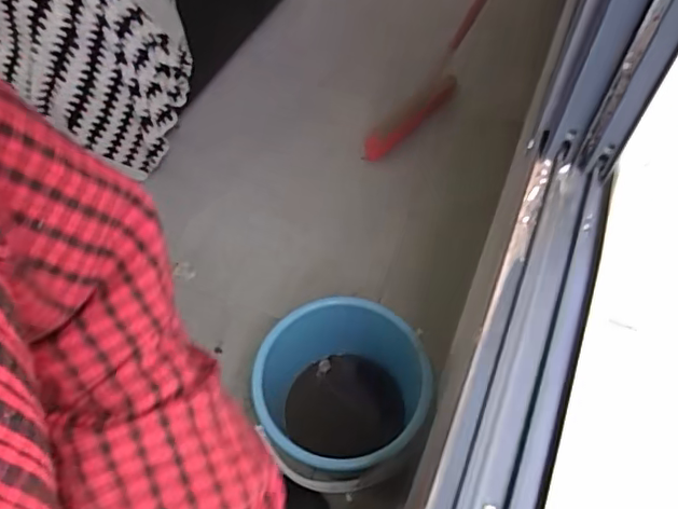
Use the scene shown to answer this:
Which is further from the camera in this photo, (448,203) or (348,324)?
(448,203)

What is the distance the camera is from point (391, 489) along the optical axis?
1203 millimetres

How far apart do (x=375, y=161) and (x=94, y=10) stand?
77.1cm

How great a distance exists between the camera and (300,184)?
5.634 feet

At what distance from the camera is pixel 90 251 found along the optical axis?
29.3 cm

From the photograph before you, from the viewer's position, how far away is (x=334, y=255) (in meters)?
1.671

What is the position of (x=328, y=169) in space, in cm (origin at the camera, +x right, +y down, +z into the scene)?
(-3.0, -23.5, 172.2)

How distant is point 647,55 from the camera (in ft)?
1.317

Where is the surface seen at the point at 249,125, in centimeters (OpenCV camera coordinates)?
(-25.0, -35.9, 173.1)

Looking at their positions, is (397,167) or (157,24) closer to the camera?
(157,24)

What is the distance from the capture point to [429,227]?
1.640 metres

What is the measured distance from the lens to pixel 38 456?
0.729 feet

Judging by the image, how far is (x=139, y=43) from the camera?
56.61 inches

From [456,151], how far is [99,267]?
4.760 feet

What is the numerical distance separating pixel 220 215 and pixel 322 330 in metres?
0.604

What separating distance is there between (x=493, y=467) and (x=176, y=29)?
1.354 meters

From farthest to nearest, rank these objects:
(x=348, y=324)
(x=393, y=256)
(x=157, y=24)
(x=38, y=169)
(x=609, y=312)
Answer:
(x=393, y=256)
(x=157, y=24)
(x=348, y=324)
(x=609, y=312)
(x=38, y=169)

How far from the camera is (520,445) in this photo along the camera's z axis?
40.5 centimetres

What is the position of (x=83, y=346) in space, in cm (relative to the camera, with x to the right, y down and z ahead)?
(-12.9, 4.6, 31.4)

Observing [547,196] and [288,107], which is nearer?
[547,196]

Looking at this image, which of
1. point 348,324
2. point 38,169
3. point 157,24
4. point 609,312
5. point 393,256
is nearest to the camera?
point 38,169

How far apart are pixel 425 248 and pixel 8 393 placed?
1462 mm

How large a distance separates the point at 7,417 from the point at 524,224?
38.1 centimetres
